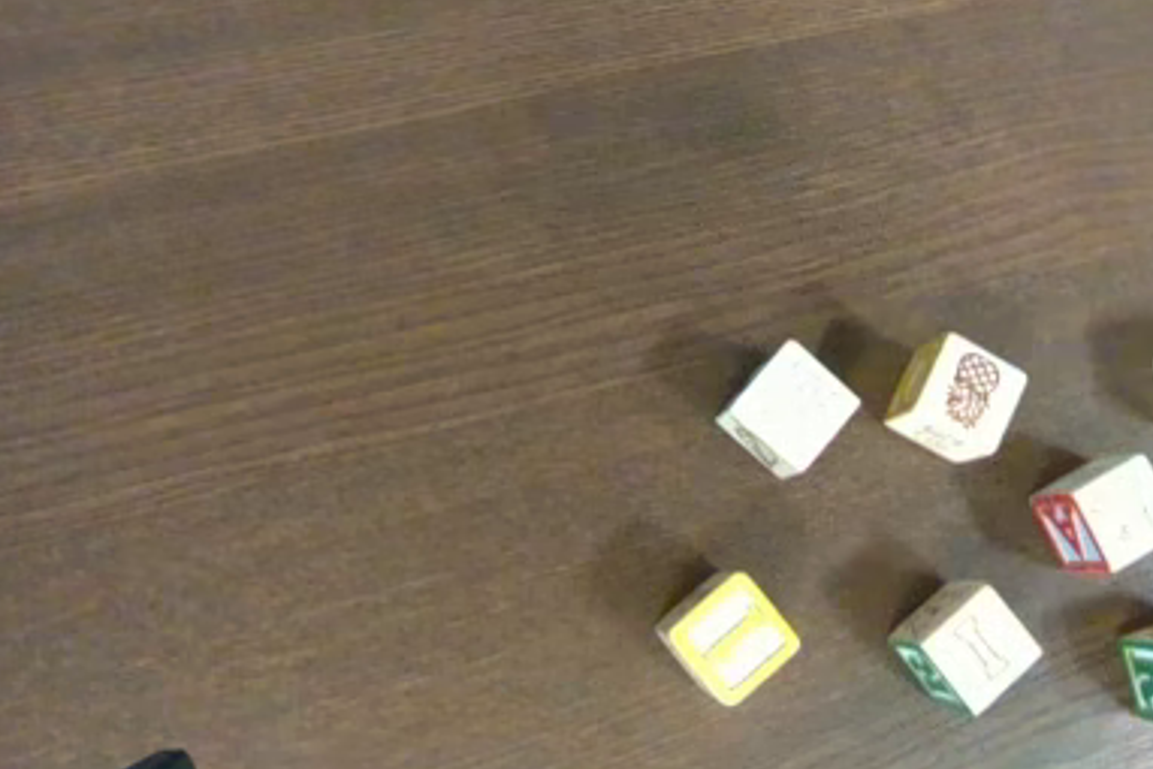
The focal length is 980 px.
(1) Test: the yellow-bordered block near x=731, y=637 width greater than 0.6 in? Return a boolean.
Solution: True
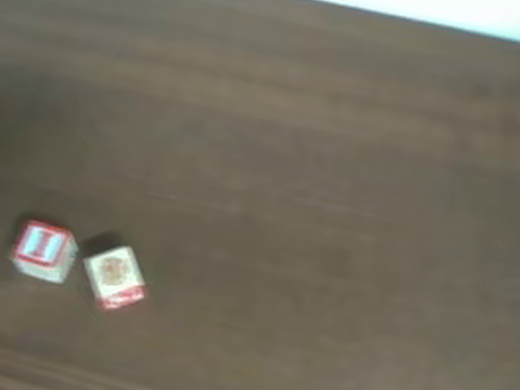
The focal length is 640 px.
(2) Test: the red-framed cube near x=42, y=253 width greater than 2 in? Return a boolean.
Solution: False
